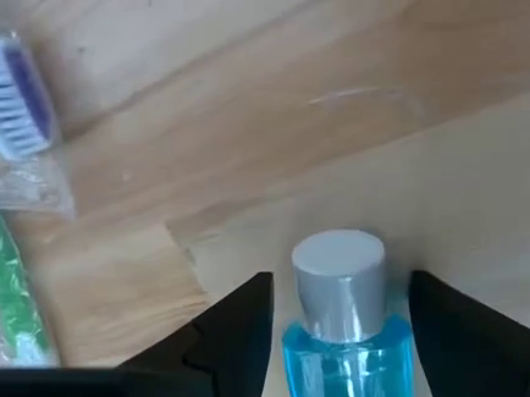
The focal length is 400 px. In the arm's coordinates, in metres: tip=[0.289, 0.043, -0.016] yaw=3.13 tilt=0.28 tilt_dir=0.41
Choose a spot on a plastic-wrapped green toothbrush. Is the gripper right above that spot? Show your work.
Plastic-wrapped green toothbrush: pixel (28, 349)
Spot straight below the gripper: (342, 289)
Error right in the image ≈ -0.118 m
Error up in the image ≈ -0.047 m
Image right, in the arm's axes = (cos(yaw), sin(yaw)) = (cos(3.13), sin(3.13)) = (-1.000, 0.012)
Image up, in the arm's axes = (-sin(yaw), cos(yaw)) = (-0.012, -1.000)
Move = error right · image right + error up · image up = -0.118 · (-1.000, 0.012) + (-0.047) · (-0.012, -1.000) = (0.119, 0.046) m
Goal = tip + move = (0.289, 0.043) + (0.119, 0.046) = (0.408, 0.089) m
Length of the move = √(0.119² + 0.046²) = 0.128 m
Lined up (within 0.02 m)? 0.128 ≥ 0.02, so no
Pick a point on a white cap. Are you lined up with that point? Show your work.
White cap: pixel (341, 255)
Spot straight below the gripper: (342, 289)
Error right in the image ≈ 0.001 m
Error up in the image ≈ 0.017 m
Image right, in the arm's axes = (cos(yaw), sin(yaw)) = (cos(3.13), sin(3.13)) = (-1.000, 0.012)
Image up, in the arm's axes = (-sin(yaw), cos(yaw)) = (-0.012, -1.000)
Move = error right · image right + error up · image up = 0.001 · (-1.000, 0.012) + 0.017 · (-0.012, -1.000) = (-0.001, -0.017) m
Goal = tip + move = (0.289, 0.043) + (-0.001, -0.017) = (0.288, 0.026) m
Length of the move = √((-0.001)² + (-0.017)²) = 0.017 m
Lined up (within 0.02 m)? 0.017 < 0.02, so yes
